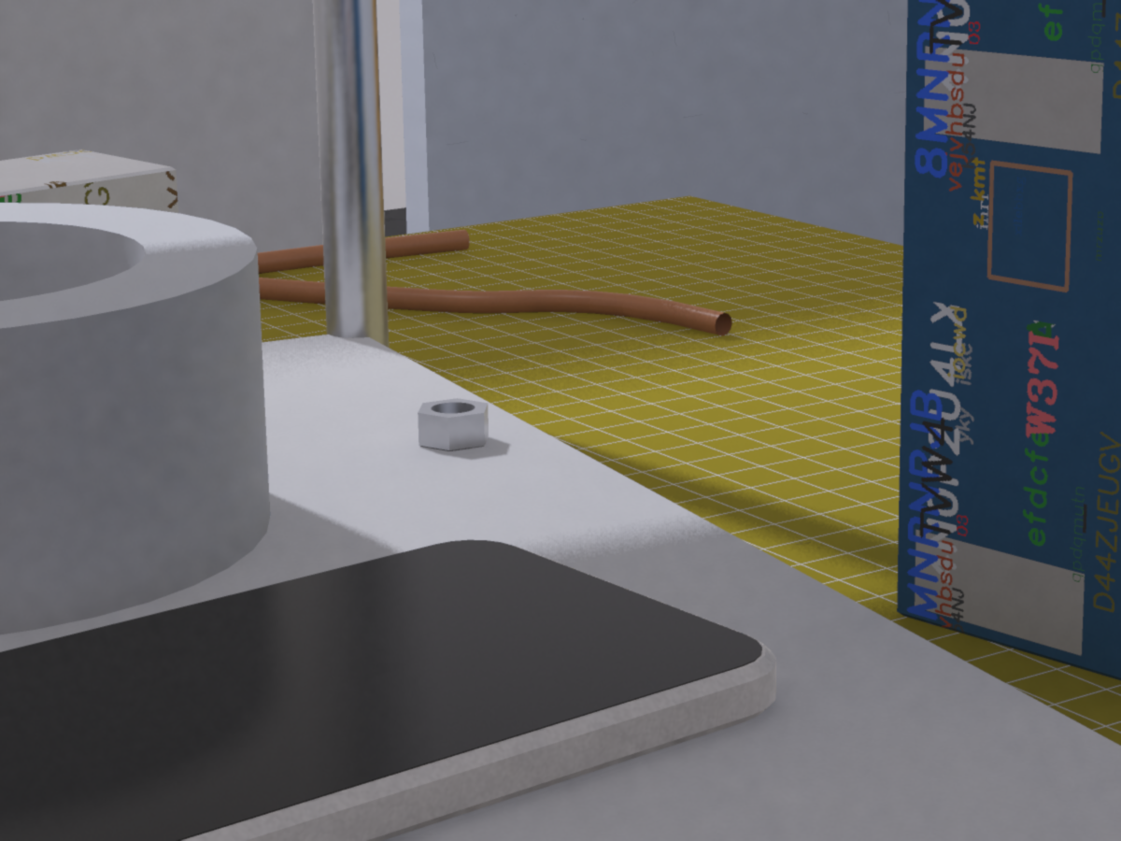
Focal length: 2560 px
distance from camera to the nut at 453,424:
48.8 centimetres
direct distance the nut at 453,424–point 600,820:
17.5 centimetres
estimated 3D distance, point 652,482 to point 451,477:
5.9 centimetres
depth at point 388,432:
50.4 centimetres
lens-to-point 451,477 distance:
47.3 centimetres
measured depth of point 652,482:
51.7 centimetres
